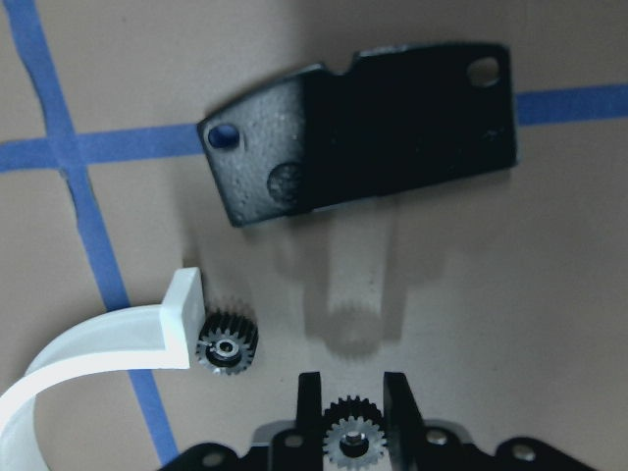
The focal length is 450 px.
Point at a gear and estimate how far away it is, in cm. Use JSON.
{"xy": [228, 339], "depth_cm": 16.3}
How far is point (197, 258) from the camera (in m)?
0.160
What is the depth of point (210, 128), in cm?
13.2
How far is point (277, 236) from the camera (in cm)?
15.6
